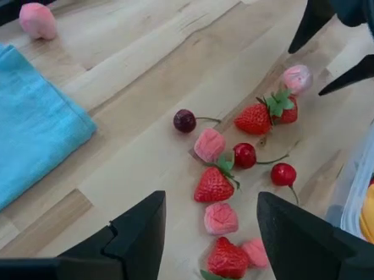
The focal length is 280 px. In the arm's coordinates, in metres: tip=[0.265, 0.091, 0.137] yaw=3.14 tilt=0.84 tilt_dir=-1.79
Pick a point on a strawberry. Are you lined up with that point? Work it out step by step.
Strawberry: pixel (227, 258)
Where the gripper would land if it went straight down: (162, 251)
Error right in the picture: about 0.048 m
Error up in the picture: about -0.008 m
Picture right, in the arm's axes = (cos(yaw), sin(yaw)) = (cos(3.14), sin(3.14)) = (-1.000, 0.002)
Picture up, in the arm's axes = (-sin(yaw), cos(yaw)) = (-0.002, -1.000)
Move = error right * picture right + error up * picture up = 0.048 * (-1.000, 0.002) + (-0.008) * (-0.002, -1.000) = (-0.048, 0.008) m
Target = tip + move = (0.265, 0.091) + (-0.048, 0.008) = (0.217, 0.099) m
Distance to move = sqrt((-0.048)^2 + 0.008^2) = 0.049 m
Lined up (within 0.02 m)? 0.049 >= 0.02, so no
